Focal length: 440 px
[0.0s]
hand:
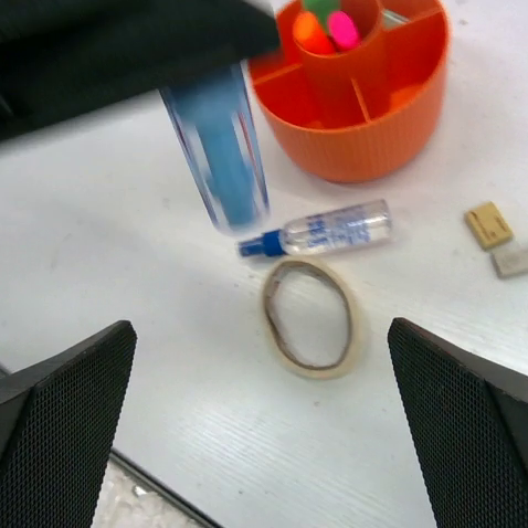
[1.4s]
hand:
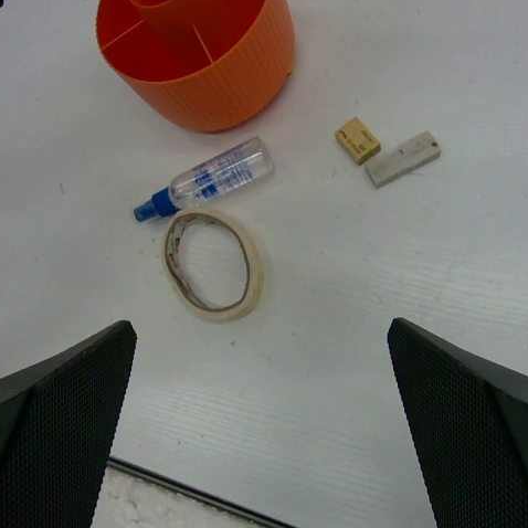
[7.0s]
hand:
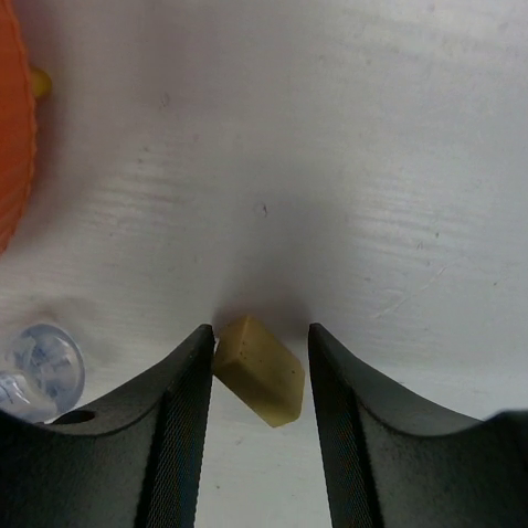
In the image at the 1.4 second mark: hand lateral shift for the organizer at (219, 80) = left 1.3 inches
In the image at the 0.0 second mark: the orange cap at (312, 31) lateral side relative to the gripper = right
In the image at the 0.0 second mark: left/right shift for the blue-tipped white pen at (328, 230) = right 2.1 inches
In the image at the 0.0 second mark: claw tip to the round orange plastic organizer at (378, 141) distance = 8.4 inches
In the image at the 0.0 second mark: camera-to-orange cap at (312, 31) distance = 11.4 inches
